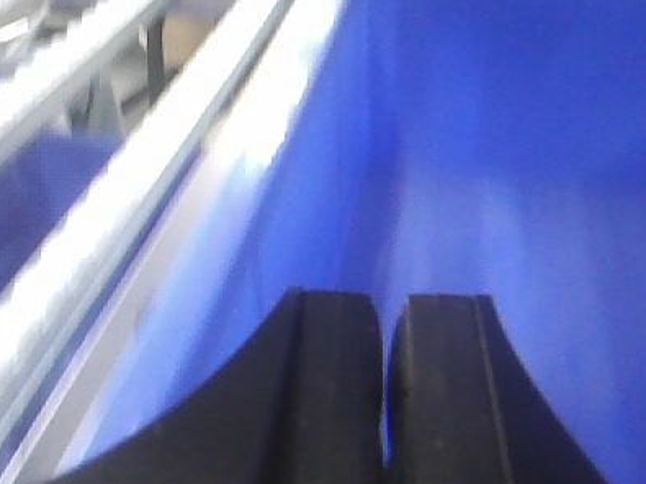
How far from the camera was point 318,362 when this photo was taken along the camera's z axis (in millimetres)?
99

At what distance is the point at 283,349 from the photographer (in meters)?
0.10

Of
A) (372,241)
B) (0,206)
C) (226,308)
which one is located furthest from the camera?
(0,206)

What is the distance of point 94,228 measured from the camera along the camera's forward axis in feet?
1.92

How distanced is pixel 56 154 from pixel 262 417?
39.91 inches

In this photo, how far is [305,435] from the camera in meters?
0.09

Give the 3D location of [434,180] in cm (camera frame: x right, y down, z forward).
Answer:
(8.6, -4.8, 62.6)

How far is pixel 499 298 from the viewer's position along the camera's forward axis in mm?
519

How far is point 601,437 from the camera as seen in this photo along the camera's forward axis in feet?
1.44

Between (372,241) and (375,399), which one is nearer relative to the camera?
(375,399)

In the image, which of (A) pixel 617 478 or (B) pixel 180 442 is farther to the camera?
(A) pixel 617 478

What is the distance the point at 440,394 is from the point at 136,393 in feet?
0.51

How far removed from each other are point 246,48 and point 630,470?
1.905 ft

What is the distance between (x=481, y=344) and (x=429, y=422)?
0.02 m

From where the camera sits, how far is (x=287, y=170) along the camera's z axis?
0.35 metres

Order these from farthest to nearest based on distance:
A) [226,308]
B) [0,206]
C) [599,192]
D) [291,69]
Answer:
[0,206], [599,192], [291,69], [226,308]

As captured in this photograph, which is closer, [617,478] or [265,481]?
[265,481]

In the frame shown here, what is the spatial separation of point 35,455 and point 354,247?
237mm

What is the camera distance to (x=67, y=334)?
1.741 ft

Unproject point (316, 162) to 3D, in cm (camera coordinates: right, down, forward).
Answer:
(-0.4, -4.1, 41.3)

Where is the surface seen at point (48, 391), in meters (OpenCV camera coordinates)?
(-0.163, 0.088, 0.509)

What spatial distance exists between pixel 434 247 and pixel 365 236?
0.05 m

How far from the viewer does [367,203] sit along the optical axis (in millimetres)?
601
